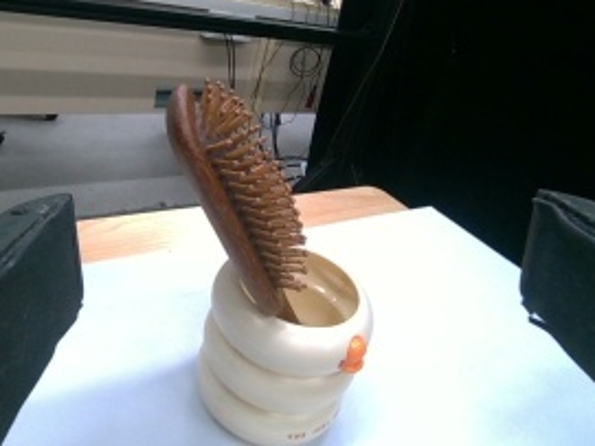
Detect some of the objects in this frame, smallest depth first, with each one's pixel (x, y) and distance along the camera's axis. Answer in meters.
- brown wooden hairbrush: [240, 187]; 0.219 m
- cream ceramic cup: [264, 378]; 0.275 m

